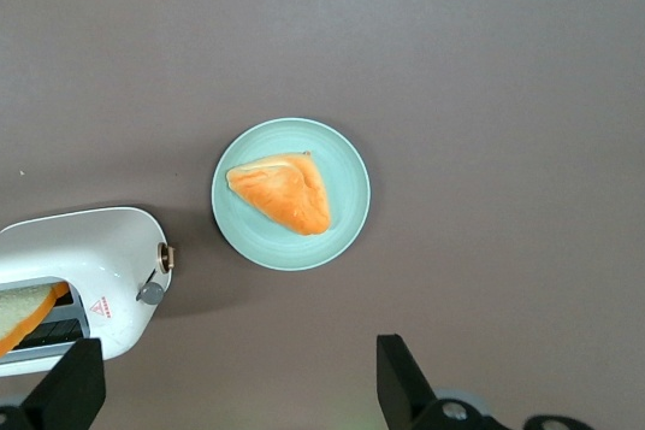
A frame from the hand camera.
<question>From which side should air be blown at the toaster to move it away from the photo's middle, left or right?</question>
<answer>right</answer>
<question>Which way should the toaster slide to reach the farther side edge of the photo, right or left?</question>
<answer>right</answer>
